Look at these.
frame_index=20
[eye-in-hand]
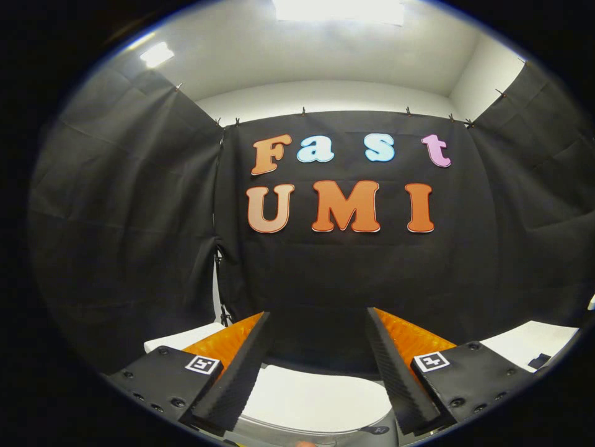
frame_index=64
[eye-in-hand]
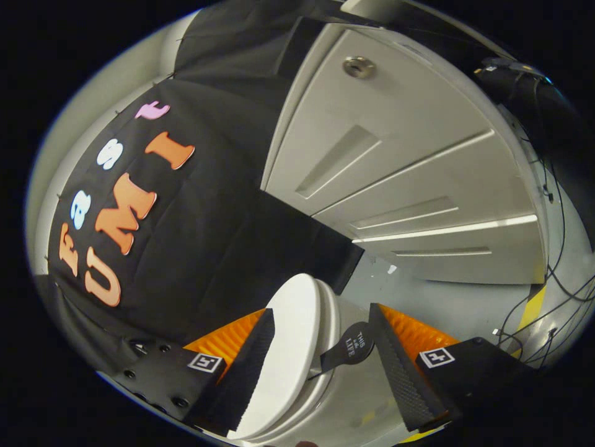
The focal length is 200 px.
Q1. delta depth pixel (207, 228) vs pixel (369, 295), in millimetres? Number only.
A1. 243

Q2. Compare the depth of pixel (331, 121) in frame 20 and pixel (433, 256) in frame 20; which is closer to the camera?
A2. pixel (433, 256) in frame 20

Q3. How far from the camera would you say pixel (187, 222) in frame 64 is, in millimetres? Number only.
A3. 889

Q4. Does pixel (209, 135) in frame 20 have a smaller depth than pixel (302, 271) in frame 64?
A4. no

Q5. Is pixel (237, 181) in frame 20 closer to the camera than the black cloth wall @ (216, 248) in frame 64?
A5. no

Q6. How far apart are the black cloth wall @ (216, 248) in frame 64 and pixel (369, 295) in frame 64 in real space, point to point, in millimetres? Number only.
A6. 728

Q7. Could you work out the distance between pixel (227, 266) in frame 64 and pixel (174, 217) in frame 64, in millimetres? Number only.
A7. 384

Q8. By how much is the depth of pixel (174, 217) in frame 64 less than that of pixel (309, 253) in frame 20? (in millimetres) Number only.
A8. 227

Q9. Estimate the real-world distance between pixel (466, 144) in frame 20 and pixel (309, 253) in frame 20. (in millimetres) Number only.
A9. 1445

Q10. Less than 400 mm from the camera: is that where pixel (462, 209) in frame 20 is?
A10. no

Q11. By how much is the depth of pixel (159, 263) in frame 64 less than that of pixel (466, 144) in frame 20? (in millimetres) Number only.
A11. 150

